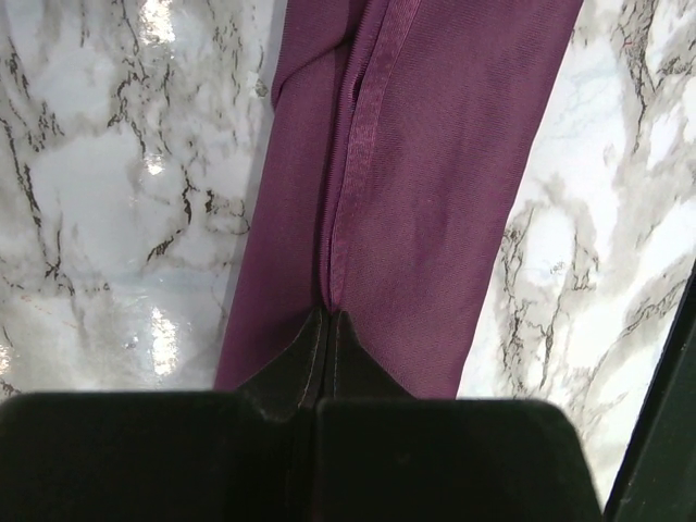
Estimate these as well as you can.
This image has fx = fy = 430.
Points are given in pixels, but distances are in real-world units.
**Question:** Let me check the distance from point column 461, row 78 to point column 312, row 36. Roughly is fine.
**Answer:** 5 centimetres

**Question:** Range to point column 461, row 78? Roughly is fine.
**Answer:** 14 centimetres

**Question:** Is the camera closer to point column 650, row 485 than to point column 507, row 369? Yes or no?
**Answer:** no

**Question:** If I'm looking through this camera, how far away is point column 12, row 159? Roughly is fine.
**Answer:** 11 centimetres

